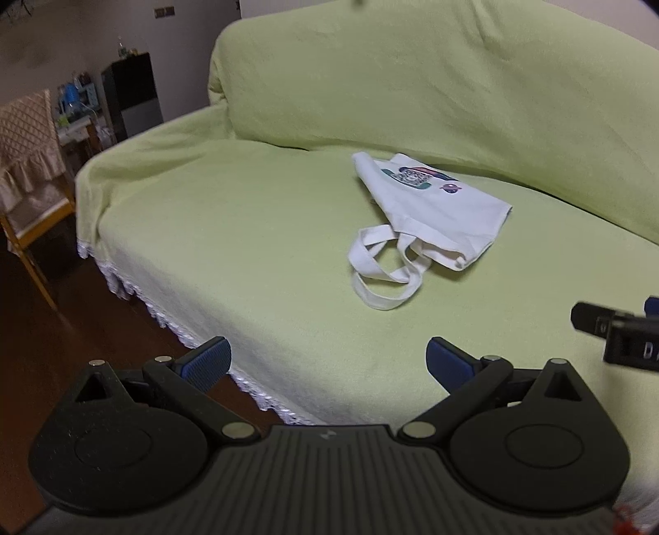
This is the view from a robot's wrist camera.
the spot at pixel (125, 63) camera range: 1775 millimetres
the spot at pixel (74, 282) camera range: 1466 millimetres
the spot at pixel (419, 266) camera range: 452 millimetres
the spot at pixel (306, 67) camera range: 767 millimetres
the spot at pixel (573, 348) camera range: 304 millimetres
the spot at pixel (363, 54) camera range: 661 millimetres
